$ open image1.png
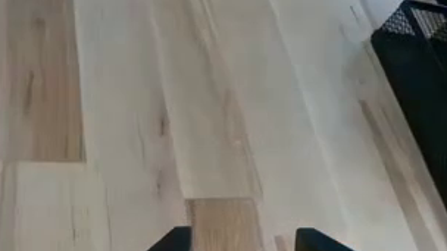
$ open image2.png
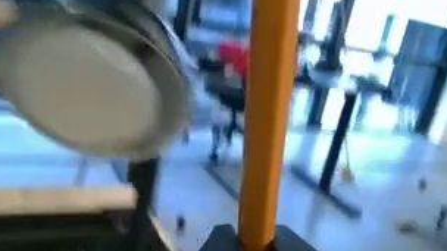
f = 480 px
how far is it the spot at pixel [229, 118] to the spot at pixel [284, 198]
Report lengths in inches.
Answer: 35.1 inches.
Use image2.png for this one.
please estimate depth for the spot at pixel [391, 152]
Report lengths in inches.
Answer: 190.7 inches.
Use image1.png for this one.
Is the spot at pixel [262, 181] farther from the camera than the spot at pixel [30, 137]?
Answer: Yes.
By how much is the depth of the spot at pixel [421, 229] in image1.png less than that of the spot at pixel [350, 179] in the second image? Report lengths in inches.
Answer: 138.1 inches.
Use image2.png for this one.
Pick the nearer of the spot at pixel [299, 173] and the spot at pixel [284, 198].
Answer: The spot at pixel [284, 198].
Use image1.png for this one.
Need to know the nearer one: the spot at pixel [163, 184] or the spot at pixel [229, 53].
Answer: The spot at pixel [163, 184].
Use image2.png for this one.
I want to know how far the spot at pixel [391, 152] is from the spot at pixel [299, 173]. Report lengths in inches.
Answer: 64.7 inches.
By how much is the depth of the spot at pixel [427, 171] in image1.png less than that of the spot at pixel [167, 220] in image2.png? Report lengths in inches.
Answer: 85.2 inches.
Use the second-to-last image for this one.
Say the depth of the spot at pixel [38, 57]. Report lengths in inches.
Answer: 9.2 inches.
